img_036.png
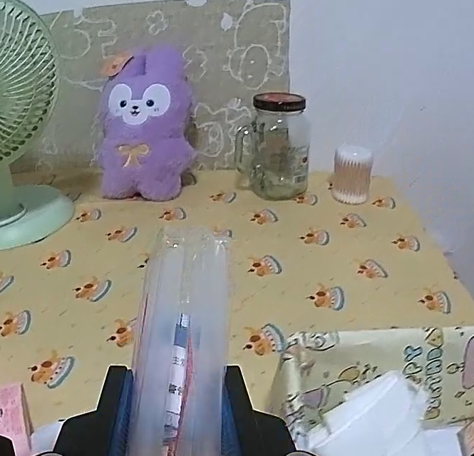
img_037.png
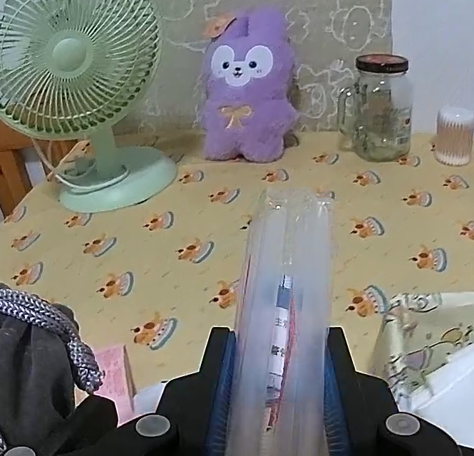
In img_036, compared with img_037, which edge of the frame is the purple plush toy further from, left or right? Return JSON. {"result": "right"}
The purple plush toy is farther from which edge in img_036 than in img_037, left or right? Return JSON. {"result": "right"}
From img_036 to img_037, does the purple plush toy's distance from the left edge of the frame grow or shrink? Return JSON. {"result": "grow"}
